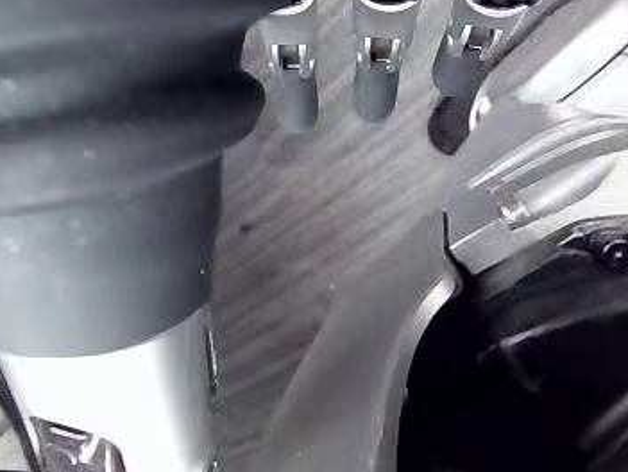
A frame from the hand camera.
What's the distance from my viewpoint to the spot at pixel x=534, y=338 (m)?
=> 0.123 metres
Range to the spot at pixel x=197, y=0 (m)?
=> 0.046 metres
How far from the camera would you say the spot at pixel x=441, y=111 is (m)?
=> 0.594 metres
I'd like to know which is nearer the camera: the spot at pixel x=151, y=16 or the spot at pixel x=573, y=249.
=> the spot at pixel x=151, y=16
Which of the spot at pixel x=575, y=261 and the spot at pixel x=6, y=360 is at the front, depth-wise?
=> the spot at pixel x=6, y=360
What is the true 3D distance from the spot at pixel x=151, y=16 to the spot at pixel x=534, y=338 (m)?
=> 0.109 metres
